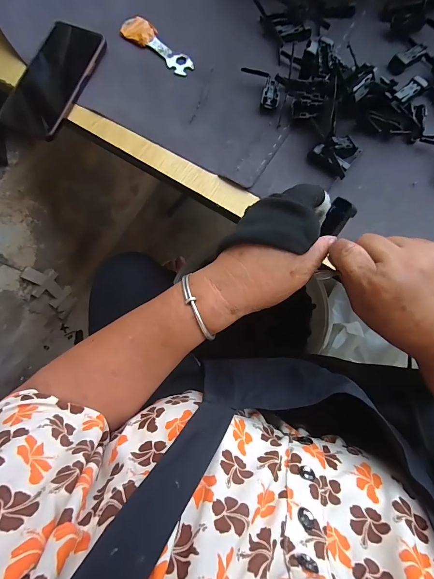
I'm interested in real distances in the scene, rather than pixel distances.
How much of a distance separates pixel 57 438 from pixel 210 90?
0.413 meters

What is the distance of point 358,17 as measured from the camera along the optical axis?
0.418m

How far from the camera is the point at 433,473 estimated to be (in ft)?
0.950

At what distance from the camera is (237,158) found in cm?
36.4

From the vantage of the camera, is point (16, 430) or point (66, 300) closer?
point (16, 430)

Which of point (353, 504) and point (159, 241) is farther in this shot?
point (159, 241)

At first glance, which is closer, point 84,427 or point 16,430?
point 16,430

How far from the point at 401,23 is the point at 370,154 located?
0.196 metres

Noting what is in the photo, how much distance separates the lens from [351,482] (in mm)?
231

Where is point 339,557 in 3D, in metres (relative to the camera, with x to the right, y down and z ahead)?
(0.076, 0.166, 0.187)

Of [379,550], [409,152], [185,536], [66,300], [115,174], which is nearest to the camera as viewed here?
[185,536]

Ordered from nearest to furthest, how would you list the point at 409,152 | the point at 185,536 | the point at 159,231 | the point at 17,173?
the point at 185,536 < the point at 409,152 < the point at 17,173 < the point at 159,231

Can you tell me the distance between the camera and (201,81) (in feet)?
1.282

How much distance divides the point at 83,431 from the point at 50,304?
628mm

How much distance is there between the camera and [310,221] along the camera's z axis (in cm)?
23.5

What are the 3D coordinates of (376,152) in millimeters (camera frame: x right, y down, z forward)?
(194, -166, 364)

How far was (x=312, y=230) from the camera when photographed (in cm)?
23.9

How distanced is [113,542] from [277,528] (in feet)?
0.332

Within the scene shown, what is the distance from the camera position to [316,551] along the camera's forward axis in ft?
0.599

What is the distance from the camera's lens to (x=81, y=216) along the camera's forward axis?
0.680m

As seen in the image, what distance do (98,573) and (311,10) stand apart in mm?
590

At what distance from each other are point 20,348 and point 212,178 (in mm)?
696

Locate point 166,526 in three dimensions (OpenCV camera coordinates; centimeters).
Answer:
(-2.6, 12.0, 15.2)
